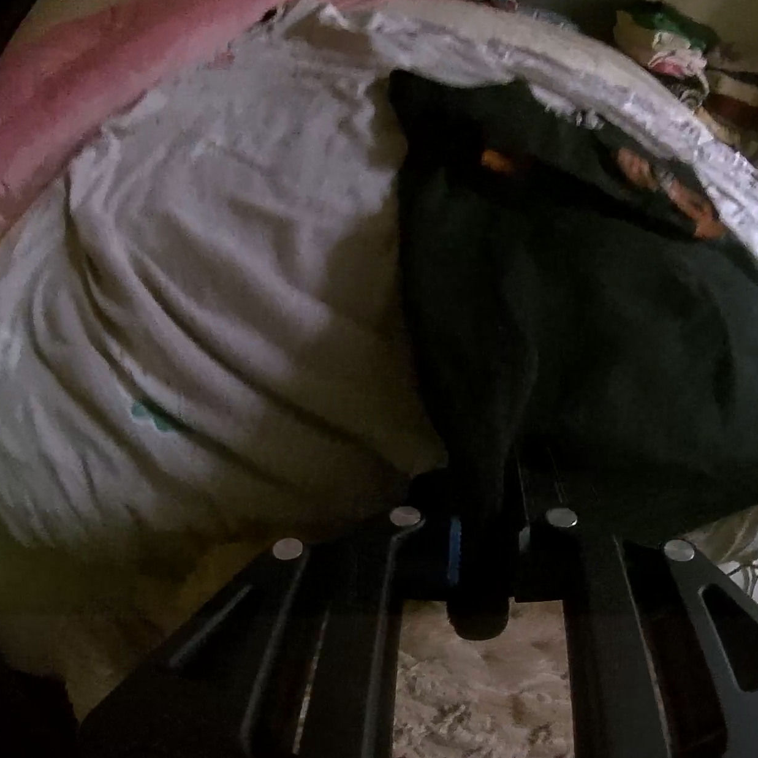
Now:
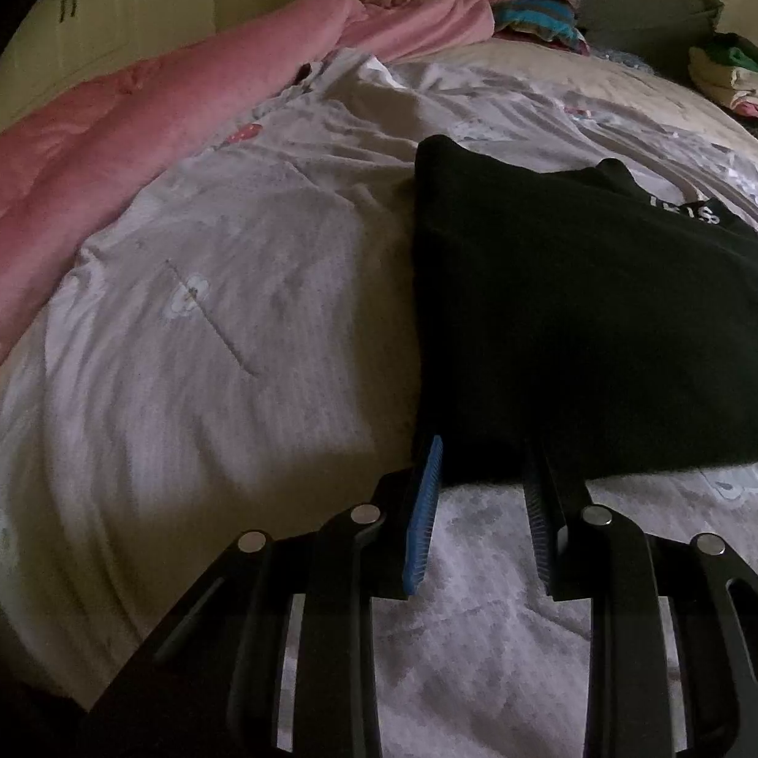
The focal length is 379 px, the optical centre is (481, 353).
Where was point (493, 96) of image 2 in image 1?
[428, 37]
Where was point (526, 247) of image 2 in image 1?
[454, 114]
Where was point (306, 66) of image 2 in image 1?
[272, 9]
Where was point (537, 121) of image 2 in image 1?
[464, 57]
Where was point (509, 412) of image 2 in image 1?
[445, 180]
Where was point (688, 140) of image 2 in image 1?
[592, 81]
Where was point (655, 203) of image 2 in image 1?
[549, 109]
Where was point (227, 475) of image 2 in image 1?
[258, 218]
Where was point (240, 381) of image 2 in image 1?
[263, 178]
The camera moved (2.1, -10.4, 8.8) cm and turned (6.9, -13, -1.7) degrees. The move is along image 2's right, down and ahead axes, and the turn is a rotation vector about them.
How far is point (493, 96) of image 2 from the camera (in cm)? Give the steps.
Same point in image 1: (428, 37)
Lens distortion: too large to triangulate
Estimated depth ≈ 38.5 cm
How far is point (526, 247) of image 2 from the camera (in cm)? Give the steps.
Same point in image 1: (454, 114)
Lens distortion: too large to triangulate
Estimated depth ≈ 19.1 cm
